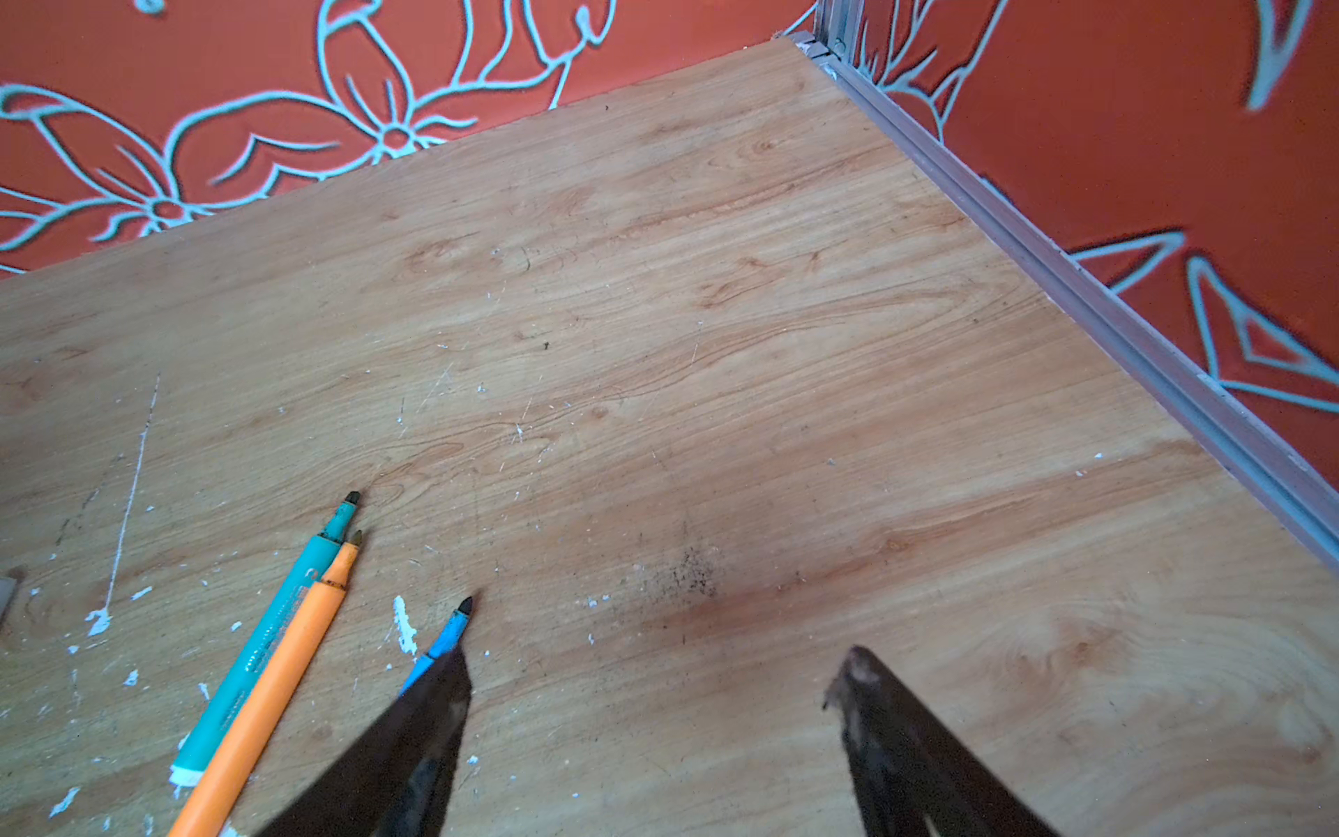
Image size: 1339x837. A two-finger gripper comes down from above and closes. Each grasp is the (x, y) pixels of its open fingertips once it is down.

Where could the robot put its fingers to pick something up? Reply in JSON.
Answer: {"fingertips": [[438, 612], [489, 638]]}

